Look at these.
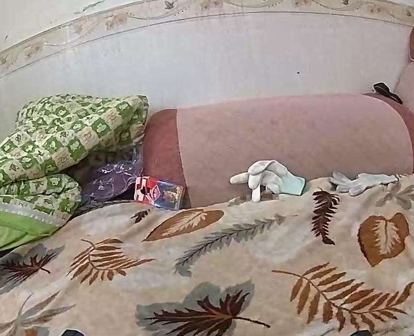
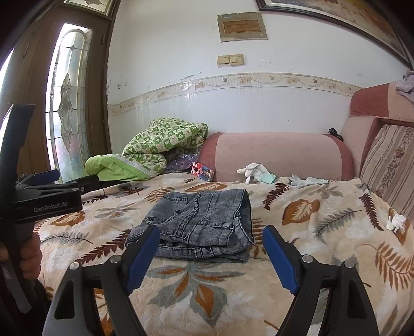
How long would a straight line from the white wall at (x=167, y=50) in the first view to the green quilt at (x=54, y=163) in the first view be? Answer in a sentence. The distance separating the white wall at (x=167, y=50) in the first view and the green quilt at (x=54, y=163) in the first view is roughly 20.1 inches.
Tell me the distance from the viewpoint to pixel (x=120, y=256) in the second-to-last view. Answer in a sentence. Along the camera's viewing axis, pixel (x=120, y=256) in the second-to-last view is 19.0 inches out.
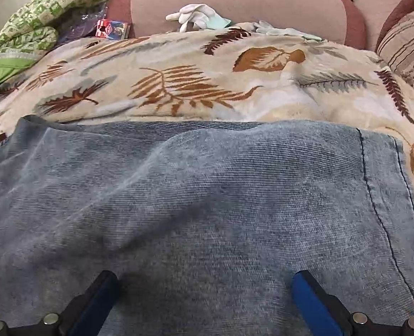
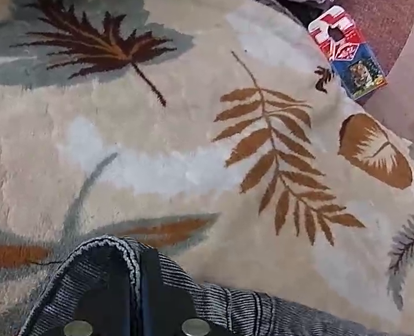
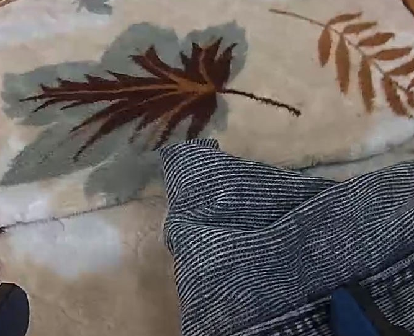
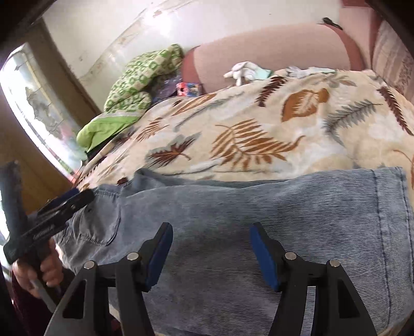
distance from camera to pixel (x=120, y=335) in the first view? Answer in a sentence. Seen from the camera, pixel (x=120, y=335) in the first view lies at a depth of 11.7 inches.
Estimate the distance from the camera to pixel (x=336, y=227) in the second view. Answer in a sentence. The camera sees pixel (x=336, y=227) in the second view at a depth of 11.5 inches.
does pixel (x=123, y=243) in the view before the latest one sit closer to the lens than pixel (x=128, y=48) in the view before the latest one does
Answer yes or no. yes
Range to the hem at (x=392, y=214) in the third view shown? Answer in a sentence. The z-distance from the camera to the hem at (x=392, y=214) in the third view shown is 4.6 inches.
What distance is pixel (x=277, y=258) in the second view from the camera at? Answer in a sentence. The picture puts pixel (x=277, y=258) in the second view at a depth of 3.2 inches.
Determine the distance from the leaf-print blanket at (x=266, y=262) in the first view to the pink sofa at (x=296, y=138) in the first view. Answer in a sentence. As the crow flies, the leaf-print blanket at (x=266, y=262) in the first view to the pink sofa at (x=296, y=138) in the first view is 15.2 inches.
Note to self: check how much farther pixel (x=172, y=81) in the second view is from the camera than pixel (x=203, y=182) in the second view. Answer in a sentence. Seen from the camera, pixel (x=172, y=81) in the second view lies further off than pixel (x=203, y=182) in the second view by about 9.4 inches.
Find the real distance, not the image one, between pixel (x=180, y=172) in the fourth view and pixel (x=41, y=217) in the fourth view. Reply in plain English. Straight-line distance, pixel (x=180, y=172) in the fourth view to pixel (x=41, y=217) in the fourth view: 3.3 inches.
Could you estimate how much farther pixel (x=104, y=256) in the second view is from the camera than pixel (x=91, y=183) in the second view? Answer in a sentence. Seen from the camera, pixel (x=104, y=256) in the second view lies further off than pixel (x=91, y=183) in the second view by about 4.4 inches.
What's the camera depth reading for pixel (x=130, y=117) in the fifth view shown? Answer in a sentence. Looking through the camera, pixel (x=130, y=117) in the fifth view shown is about 7.2 inches away.
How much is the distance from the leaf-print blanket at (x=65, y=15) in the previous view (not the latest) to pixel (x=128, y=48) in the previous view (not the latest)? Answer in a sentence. The estimated distance from pixel (x=128, y=48) in the previous view (not the latest) to the leaf-print blanket at (x=65, y=15) in the previous view (not the latest) is 2.8 inches.
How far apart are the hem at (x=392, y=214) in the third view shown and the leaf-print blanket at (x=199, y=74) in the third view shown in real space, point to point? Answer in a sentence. The distance separating the hem at (x=392, y=214) in the third view shown and the leaf-print blanket at (x=199, y=74) in the third view shown is roughly 10.7 inches.
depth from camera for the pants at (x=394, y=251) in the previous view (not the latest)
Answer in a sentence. The pants at (x=394, y=251) in the previous view (not the latest) lies at roughly 4.3 inches from the camera.
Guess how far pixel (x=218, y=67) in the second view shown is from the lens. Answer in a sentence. Along the camera's viewing axis, pixel (x=218, y=67) in the second view shown is 33.1 inches out.
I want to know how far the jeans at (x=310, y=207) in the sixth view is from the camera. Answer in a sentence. The estimated depth of the jeans at (x=310, y=207) in the sixth view from the camera is 4.4 inches.
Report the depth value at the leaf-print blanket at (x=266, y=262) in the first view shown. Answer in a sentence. The leaf-print blanket at (x=266, y=262) in the first view shown is at a depth of 16.2 inches.
